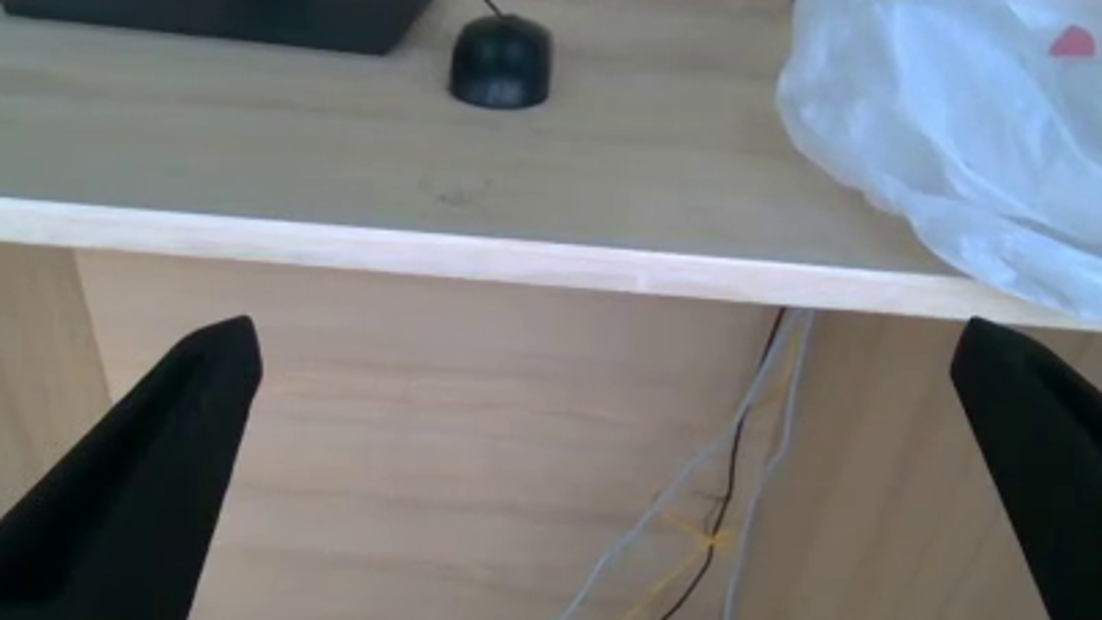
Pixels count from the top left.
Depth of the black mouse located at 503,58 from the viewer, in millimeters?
443 millimeters.
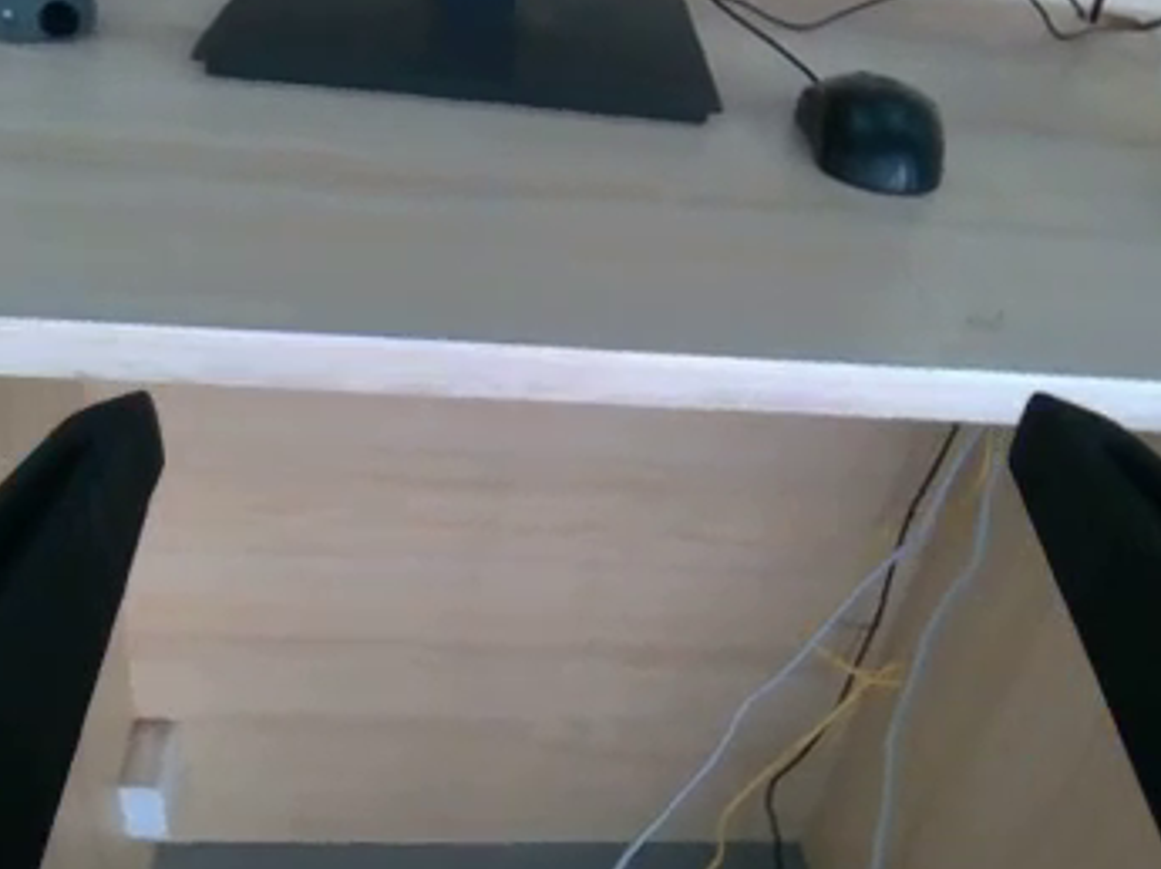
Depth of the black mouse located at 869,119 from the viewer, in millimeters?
439 millimeters.
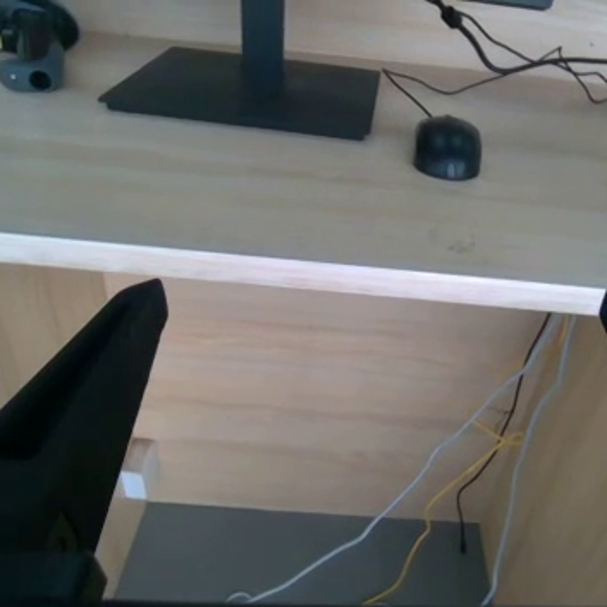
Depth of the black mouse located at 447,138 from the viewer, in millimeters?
423 millimeters.
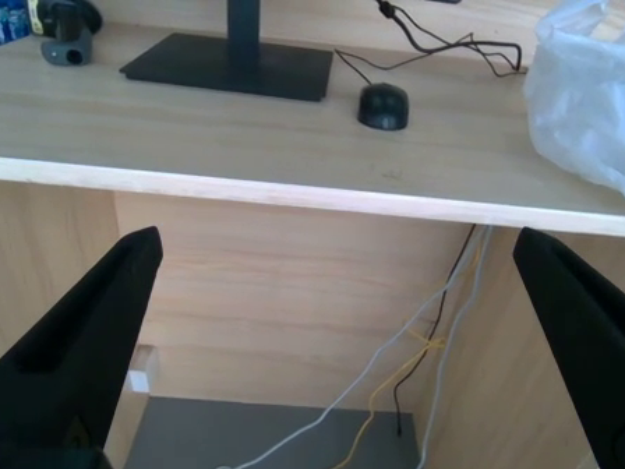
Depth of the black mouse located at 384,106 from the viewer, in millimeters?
453 millimeters.
